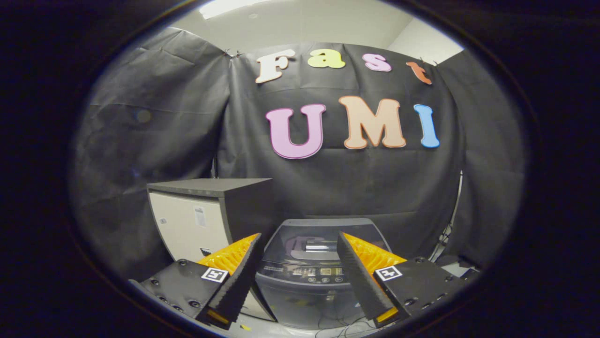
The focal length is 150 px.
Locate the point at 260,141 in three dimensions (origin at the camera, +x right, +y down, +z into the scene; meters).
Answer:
(-0.189, -0.170, 0.644)

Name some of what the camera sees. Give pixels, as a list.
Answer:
- taller boxy appliance [206, 213]
- dark grey top-loading washing machine [306, 270]

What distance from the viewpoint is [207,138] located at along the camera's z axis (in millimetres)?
656

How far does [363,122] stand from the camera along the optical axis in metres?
0.544

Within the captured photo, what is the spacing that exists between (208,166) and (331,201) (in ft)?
2.100

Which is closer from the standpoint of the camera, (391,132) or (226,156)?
(391,132)

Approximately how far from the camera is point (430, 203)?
0.515m

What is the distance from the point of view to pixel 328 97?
563 mm

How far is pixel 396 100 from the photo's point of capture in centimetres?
50.5

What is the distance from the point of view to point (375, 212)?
0.573 m

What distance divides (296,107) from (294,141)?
17.5 cm

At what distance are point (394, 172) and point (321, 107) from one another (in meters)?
0.426

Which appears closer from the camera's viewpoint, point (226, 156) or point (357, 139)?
point (357, 139)

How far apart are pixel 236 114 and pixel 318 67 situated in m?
0.483

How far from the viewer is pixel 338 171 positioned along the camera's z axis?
0.590 m

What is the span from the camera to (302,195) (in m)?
0.627

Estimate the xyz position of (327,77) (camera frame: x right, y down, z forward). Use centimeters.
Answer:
(10.8, -50.2, 55.3)
